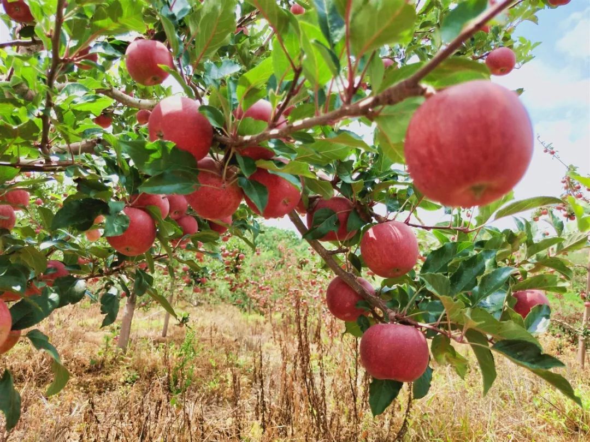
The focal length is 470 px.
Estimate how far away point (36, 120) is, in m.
0.638
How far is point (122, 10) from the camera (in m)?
0.628
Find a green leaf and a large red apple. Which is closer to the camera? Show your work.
Green leaf: pixel (526, 354), depth ≈ 49.4 cm
Large red apple: pixel (469, 144), depth ≈ 28.4 cm
Comparison: 28.4 < 49.4
Closer: large red apple
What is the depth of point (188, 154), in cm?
45.9
